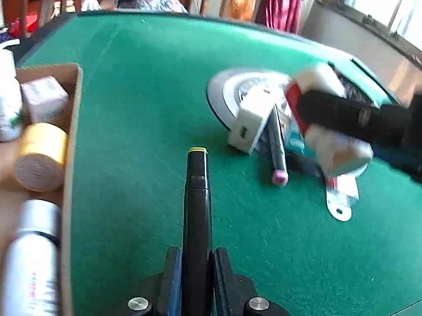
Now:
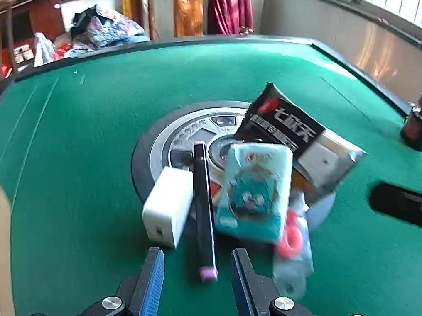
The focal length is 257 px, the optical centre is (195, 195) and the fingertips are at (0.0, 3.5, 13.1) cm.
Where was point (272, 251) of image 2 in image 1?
[325, 181]
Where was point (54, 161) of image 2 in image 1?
[129, 74]
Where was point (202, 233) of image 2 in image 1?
[275, 145]
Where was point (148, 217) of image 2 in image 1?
[240, 116]
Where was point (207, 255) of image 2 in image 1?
[279, 162]
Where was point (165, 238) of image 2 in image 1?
[247, 140]
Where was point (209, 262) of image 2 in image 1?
[281, 167]
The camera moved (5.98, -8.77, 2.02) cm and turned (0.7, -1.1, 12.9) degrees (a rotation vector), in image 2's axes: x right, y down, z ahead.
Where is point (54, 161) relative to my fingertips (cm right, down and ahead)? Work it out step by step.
Same point in image 1: (129, 74)
Lens distortion: too large to triangulate
Depth ≈ 27.8 cm
Right of the camera ≈ -17.2 cm
Down from the camera ≈ -4.2 cm
From the fingertips = (right, down, depth) − fingertips = (-17.2, -4.2, 27.8) − (0.0, 3.5, 13.1) = (-17.2, -7.7, 14.7) cm
Is that point where the fingertips would close? no
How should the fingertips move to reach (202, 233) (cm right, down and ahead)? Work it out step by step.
Same point in image 1: (275, 145)
Lens distortion: small
Corrected for the turn = (275, 145) rotated by (-0.7, 1.1, -12.9) degrees = (267, 131)
Parallax in y = 131 − 233 = -102 px
Pixels from centre = 131 − 195 = -64 px
Depth = (focal length × move down − pixels from centre × move ahead) / parallax = (257 × (-8.77) − (-64) × 2.02) / (-102) = (-2253.89 − (-129.28)) / (-102) = -2124.61 / (-102) = 20.8 cm
Right of the camera = (x − centre x) × depth / focal length = (202 − 195) × 20.8 / 257 = 0.6 cm
Down from the camera = (y − centre y) × depth / focal length = (233 − 195) × 20.8 / 257 = 3.1 cm
From the fingertips = (right, down, depth) − fingertips = (0.6, 3.1, 20.8) − (0.0, 3.5, 13.1) = (0.6, -0.4, 7.7) cm
Is that point where the fingertips would close? no
